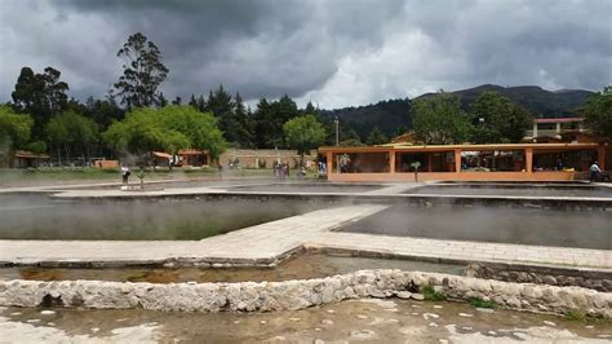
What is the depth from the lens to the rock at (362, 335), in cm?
494.9
